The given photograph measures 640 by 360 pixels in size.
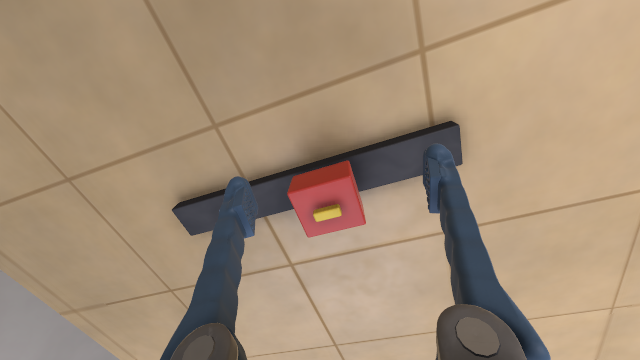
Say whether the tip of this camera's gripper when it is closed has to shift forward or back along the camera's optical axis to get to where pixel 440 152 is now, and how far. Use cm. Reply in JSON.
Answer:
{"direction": "back", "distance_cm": 2.9}

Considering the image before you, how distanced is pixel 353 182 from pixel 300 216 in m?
0.060

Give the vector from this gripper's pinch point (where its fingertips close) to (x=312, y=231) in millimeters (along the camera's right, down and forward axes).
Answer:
(-18, 51, 53)

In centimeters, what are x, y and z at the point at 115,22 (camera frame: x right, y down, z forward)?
(-18.9, -14.5, 21.7)

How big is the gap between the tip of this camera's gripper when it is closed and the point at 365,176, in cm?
8.9

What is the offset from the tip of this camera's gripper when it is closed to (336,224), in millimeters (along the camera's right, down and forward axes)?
(5, 43, 47)

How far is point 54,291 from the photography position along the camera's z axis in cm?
41.4

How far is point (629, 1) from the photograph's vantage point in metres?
0.191

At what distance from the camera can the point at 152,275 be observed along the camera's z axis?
38.0cm

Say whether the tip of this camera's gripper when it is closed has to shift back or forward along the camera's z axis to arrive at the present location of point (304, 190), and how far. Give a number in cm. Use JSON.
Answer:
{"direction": "forward", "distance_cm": 3.2}

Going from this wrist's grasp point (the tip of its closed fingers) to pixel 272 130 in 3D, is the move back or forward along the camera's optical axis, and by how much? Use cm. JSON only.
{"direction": "forward", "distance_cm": 8.0}

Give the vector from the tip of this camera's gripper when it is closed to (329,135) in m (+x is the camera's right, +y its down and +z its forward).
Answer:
(0.000, -0.048, 0.080)

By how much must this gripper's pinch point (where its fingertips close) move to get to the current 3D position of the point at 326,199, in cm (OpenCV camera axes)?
(-0.5, 1.8, 3.5)

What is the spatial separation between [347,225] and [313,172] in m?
0.061

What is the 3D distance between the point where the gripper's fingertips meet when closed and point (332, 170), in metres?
0.044

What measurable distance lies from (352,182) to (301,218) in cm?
6.0

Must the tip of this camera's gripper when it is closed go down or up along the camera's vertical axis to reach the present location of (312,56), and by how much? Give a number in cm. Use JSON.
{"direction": "up", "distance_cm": 11.6}

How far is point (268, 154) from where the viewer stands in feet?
0.887

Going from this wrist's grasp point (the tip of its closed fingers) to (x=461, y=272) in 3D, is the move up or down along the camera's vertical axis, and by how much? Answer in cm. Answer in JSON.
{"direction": "down", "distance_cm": 3.2}

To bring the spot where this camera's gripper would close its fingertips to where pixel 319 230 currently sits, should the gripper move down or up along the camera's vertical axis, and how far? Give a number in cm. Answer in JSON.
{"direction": "down", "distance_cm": 4.9}
